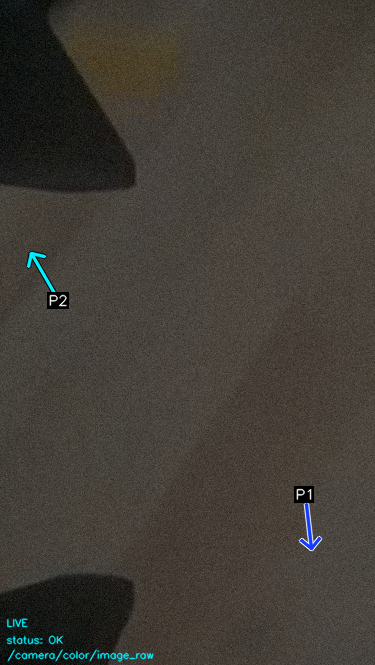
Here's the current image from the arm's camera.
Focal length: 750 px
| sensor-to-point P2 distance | 324 millimeters. |
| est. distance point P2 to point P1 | 166 millimeters. |
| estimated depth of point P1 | 272 millimeters. |
